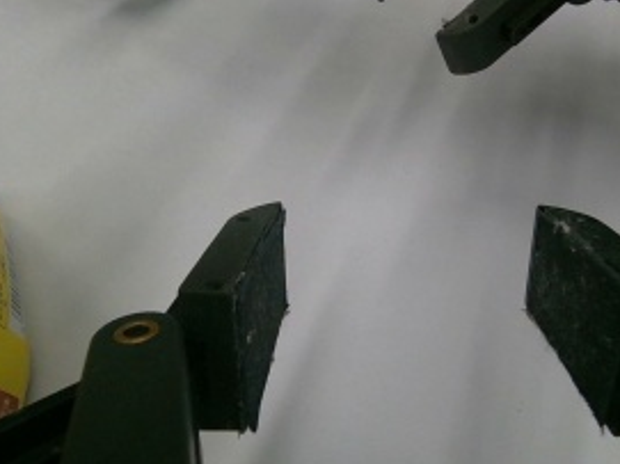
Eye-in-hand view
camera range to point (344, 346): 18 cm.
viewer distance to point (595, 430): 18 cm.
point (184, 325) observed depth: 8 cm.
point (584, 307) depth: 8 cm.
